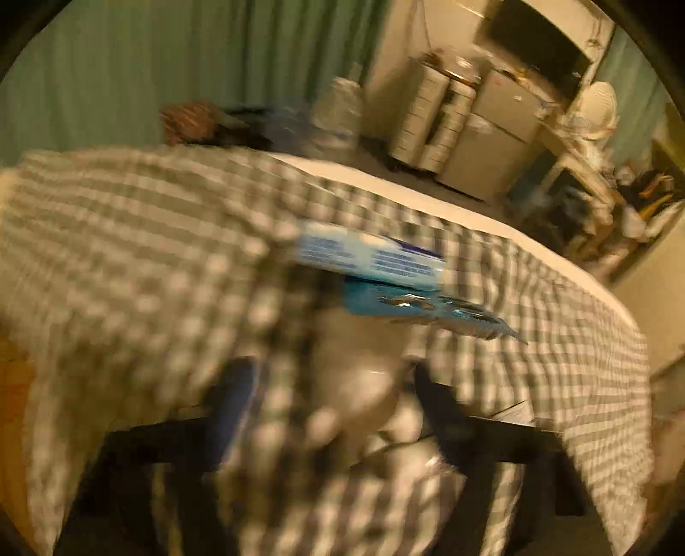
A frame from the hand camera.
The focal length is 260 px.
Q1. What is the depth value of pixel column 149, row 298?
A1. 12.6 cm.

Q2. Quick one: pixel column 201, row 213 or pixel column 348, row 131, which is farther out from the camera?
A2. Pixel column 348, row 131.

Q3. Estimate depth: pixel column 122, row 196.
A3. 13.8 cm.

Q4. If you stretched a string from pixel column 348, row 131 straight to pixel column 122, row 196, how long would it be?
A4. 116.7 cm.

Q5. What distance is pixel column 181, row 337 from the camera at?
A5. 12.2 cm.

